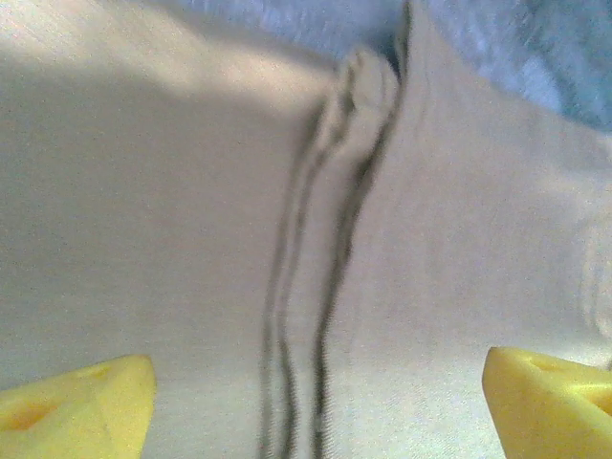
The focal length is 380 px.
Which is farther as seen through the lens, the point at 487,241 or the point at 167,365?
the point at 487,241

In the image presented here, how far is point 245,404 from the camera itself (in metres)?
0.162

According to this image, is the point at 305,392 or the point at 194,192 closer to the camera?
the point at 194,192

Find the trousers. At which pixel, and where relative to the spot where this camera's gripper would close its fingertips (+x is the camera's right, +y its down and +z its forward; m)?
(172, 239), offset (-0.053, -0.032, 0.046)

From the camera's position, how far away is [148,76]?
12.9cm

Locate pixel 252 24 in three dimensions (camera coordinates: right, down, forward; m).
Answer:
(-0.023, -0.081, 0.146)

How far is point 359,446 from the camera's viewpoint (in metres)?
0.200

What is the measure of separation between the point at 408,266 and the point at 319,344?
0.065 m

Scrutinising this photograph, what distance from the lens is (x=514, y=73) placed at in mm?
236

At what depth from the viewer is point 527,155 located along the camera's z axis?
25.2cm

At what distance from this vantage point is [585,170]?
0.298 metres

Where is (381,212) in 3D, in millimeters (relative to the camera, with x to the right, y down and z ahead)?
(35, -9, 190)

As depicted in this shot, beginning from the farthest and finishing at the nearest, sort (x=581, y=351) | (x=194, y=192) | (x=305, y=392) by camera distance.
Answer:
(x=581, y=351) → (x=305, y=392) → (x=194, y=192)

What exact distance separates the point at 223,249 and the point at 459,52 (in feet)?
0.554

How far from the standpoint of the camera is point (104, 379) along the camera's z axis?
7.6 cm

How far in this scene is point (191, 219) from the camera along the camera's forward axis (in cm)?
14.2

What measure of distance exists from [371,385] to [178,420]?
100 millimetres

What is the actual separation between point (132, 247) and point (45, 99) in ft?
0.174
